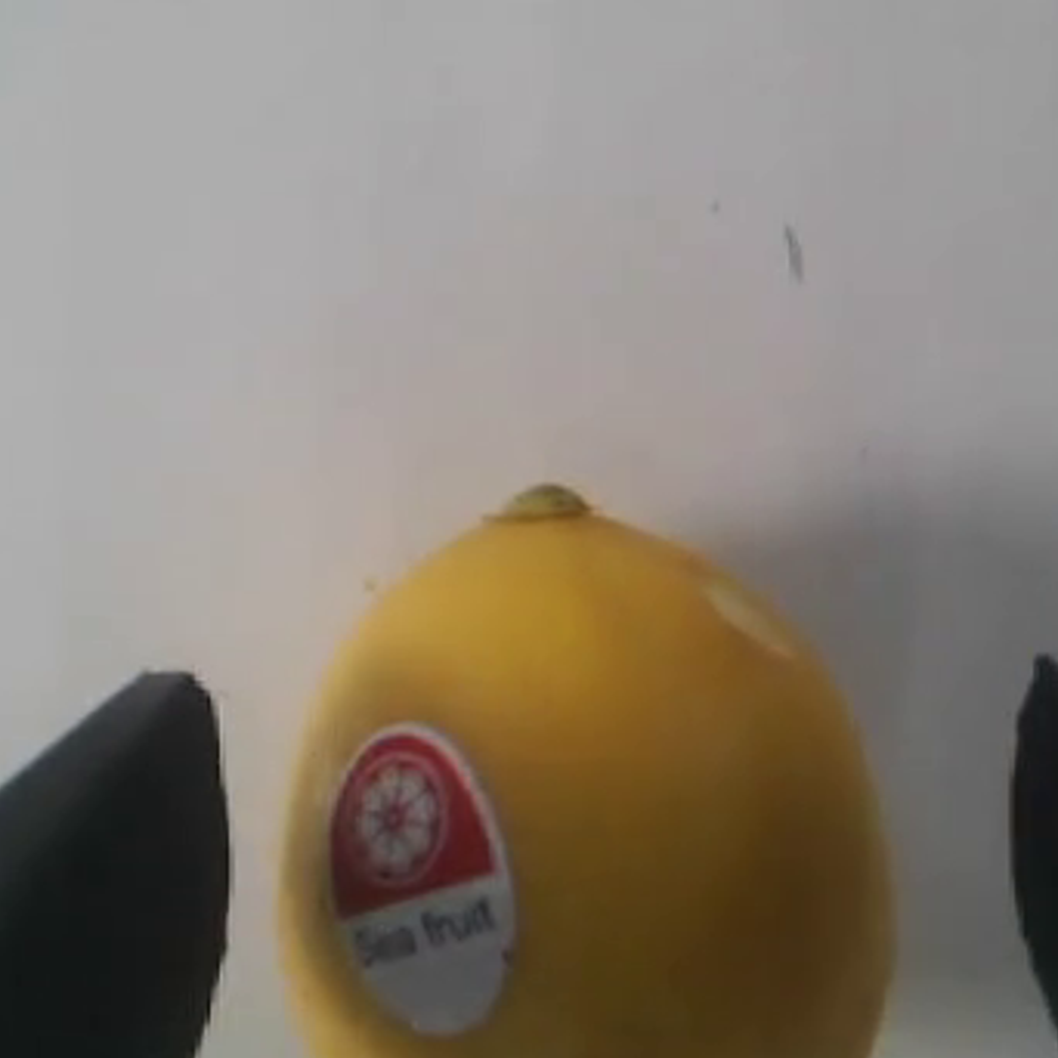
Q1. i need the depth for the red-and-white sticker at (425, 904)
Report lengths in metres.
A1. 0.12 meters

